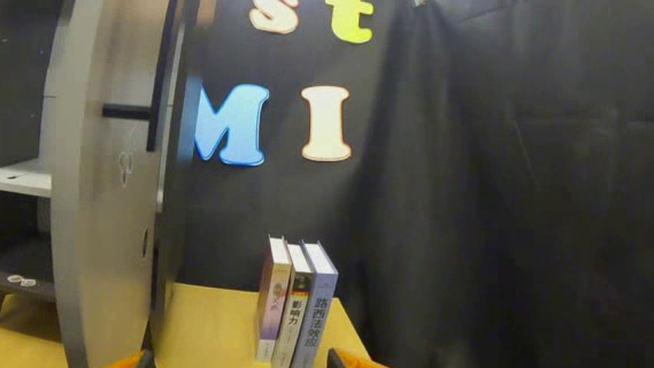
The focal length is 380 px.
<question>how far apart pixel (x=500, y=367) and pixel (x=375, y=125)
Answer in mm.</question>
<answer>941 millimeters</answer>
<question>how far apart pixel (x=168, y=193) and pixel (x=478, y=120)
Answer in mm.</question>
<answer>868 millimeters</answer>
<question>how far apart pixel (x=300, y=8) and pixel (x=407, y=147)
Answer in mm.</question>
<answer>715 millimeters</answer>
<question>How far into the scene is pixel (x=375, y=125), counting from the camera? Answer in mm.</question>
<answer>1264 millimeters</answer>
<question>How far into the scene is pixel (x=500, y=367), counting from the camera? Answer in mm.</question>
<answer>744 millimeters</answer>
